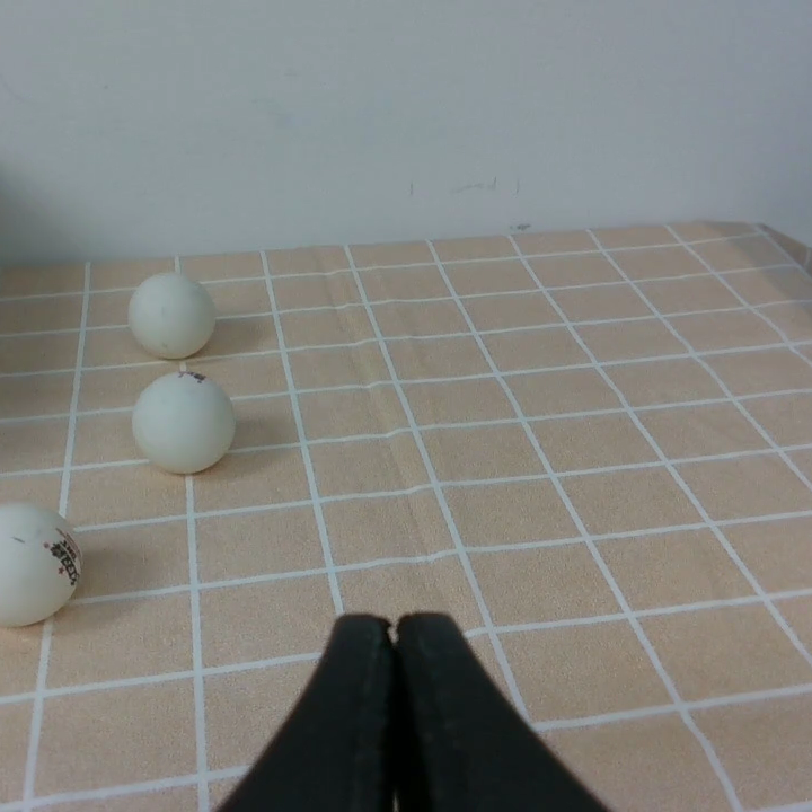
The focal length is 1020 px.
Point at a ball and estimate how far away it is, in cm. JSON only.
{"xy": [15, 550], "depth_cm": 31.6}
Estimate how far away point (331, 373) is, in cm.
47.0
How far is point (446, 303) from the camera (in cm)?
52.6
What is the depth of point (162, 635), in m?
0.334
